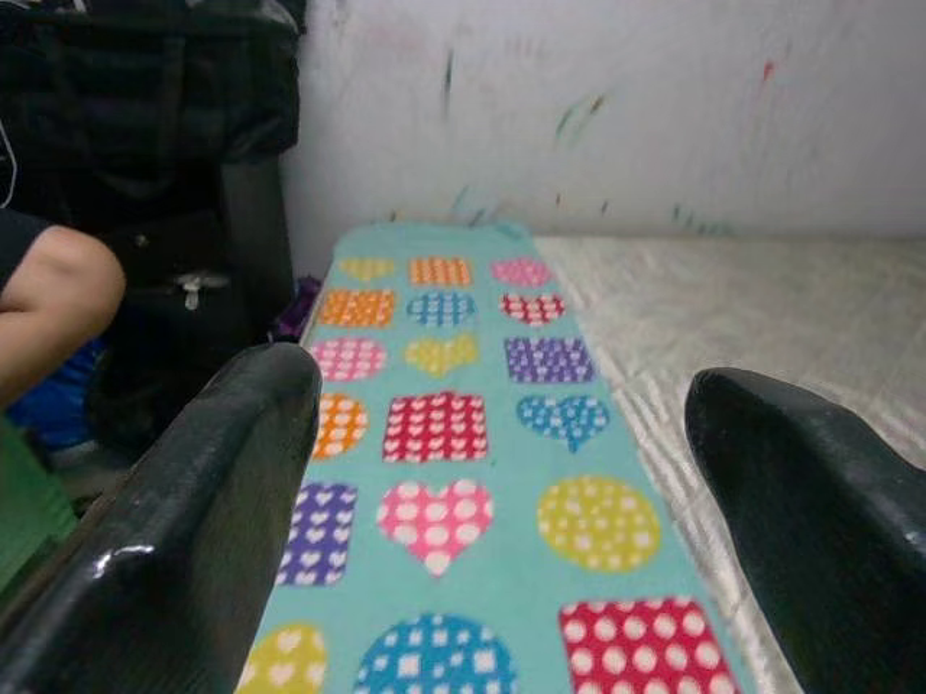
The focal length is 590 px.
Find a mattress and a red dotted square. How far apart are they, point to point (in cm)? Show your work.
Mattress: pixel (825, 317), depth ≈ 108.2 cm
Red dotted square: pixel (641, 647), depth ≈ 50.3 cm
Difference in the image plane ≈ 59.4 cm
Depth difference = 108.2 − 50.3 = 57.9 cm
Distance = √(difference in the image plane² + depth difference²) = √(59.4² + 57.9²) = 83.0 cm
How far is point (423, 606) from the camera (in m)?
0.533
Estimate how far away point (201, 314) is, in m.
1.146
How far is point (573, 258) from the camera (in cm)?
129.3
